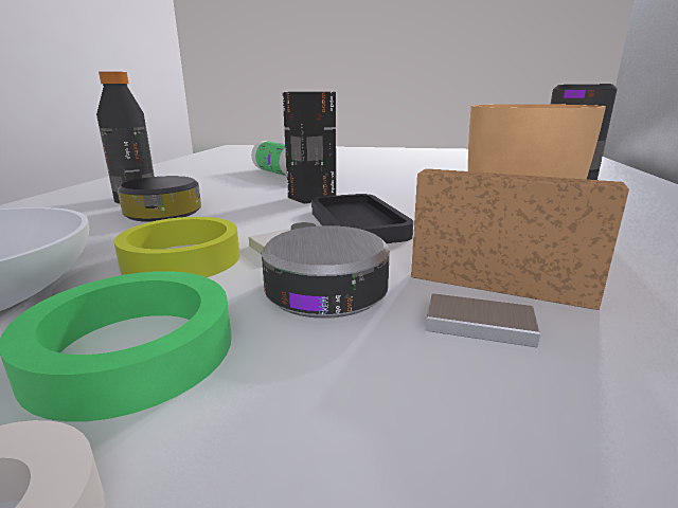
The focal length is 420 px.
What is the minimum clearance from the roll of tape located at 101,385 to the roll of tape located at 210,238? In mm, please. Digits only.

33

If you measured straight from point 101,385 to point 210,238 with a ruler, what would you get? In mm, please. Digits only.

216

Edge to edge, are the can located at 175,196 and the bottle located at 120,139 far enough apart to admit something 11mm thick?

Yes.

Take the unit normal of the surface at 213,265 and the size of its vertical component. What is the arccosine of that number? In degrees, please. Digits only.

90

